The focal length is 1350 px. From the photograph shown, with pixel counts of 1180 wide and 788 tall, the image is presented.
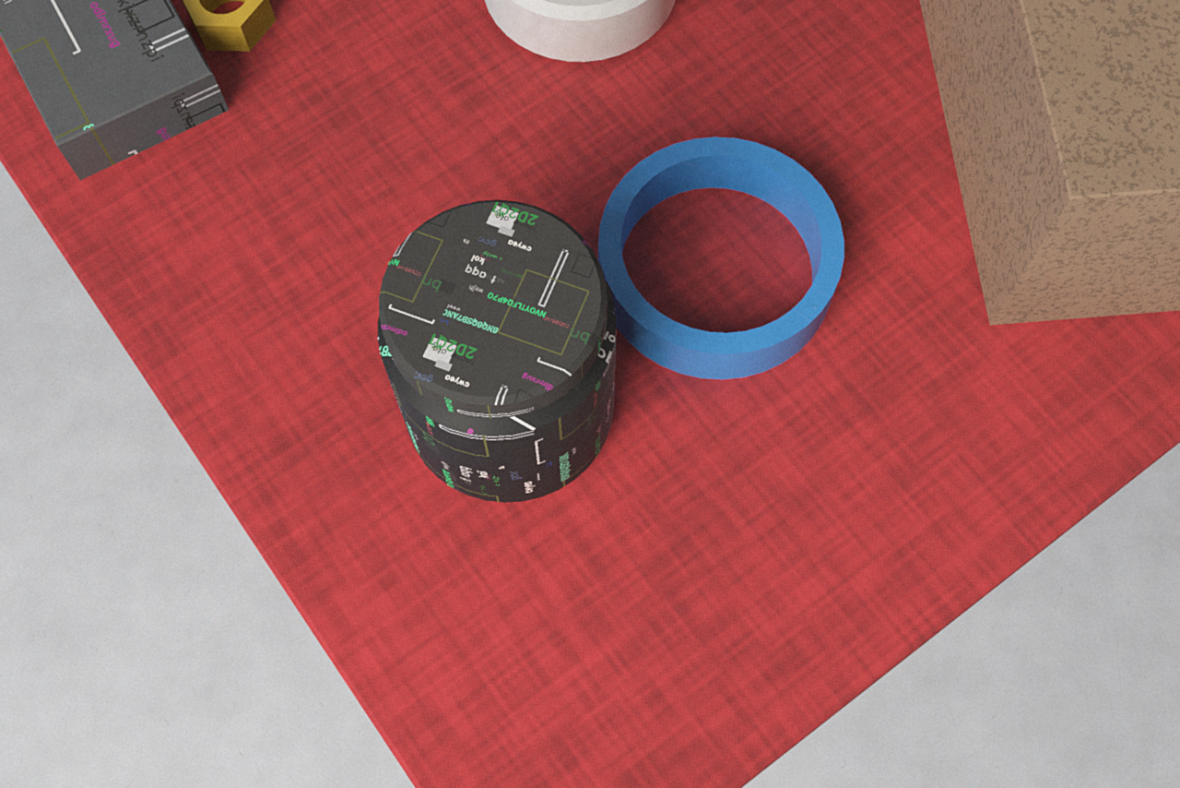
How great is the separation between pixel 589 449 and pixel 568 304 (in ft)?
0.249

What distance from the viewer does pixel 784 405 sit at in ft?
1.673

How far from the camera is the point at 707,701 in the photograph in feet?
1.536

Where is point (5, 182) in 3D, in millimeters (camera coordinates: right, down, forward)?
(-672, -243, 1546)

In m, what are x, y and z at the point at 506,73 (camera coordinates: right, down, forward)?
(-0.035, -0.135, 0.568)

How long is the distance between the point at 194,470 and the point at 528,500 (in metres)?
0.998

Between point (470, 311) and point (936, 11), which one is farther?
point (936, 11)

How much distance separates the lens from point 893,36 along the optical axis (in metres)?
0.574

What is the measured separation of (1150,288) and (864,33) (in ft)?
0.536

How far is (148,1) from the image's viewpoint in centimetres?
54.9

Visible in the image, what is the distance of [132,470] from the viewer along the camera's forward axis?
141.3 cm

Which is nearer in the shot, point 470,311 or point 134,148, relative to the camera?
point 470,311

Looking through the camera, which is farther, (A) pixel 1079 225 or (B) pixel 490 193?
(B) pixel 490 193

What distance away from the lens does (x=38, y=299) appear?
1489 millimetres

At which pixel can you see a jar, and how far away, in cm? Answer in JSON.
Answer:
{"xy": [500, 349], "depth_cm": 41.5}

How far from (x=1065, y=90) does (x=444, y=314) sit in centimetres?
21.9

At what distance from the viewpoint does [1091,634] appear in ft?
4.406

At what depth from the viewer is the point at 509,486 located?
0.473 m
